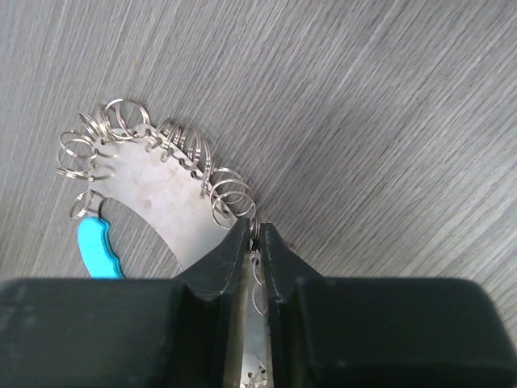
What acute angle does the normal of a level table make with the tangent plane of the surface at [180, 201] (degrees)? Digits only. 87
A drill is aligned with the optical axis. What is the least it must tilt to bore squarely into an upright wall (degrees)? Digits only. 64
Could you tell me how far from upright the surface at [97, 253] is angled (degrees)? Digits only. 87
